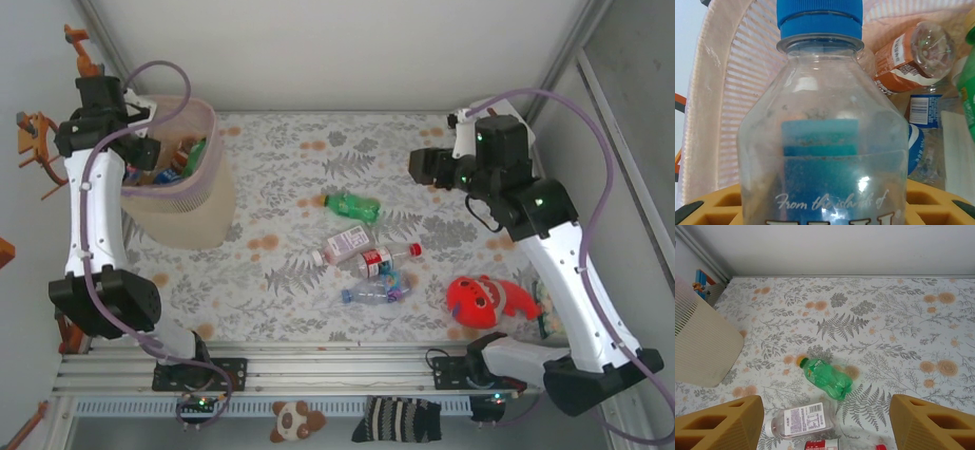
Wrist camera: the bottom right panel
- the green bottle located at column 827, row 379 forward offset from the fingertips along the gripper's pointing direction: 0.265 m
